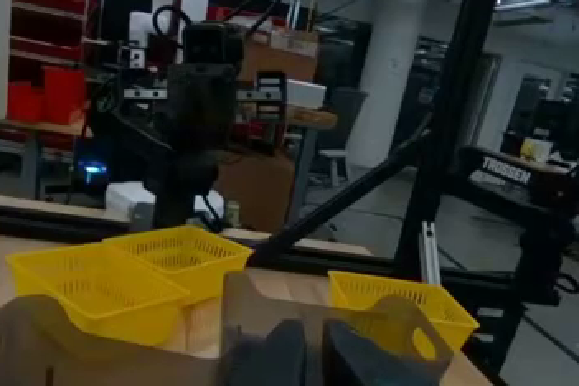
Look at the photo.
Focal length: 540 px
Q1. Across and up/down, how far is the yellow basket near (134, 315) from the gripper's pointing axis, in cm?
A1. 13.5 left / 15.8 down

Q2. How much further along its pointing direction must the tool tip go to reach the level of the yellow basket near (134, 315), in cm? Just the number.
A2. 33.2

